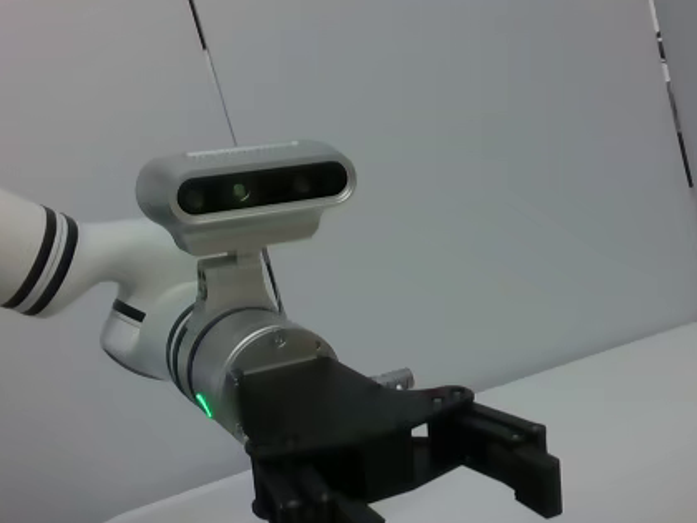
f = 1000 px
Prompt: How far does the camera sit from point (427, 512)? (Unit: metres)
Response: Measured from the camera, point (427, 512) is 0.673 m away.

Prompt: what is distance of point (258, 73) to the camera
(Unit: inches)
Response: The distance from the camera to point (258, 73) is 34.3 in.

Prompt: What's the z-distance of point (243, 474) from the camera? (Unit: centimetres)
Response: From where the picture was taken, point (243, 474) is about 87.0 cm away.

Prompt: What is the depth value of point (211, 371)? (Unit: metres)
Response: Point (211, 371) is at a depth of 0.468 m.

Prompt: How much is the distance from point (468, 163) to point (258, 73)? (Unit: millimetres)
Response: The distance from point (468, 163) to point (258, 73) is 202 mm.

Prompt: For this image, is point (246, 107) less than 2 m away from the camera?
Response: Yes.

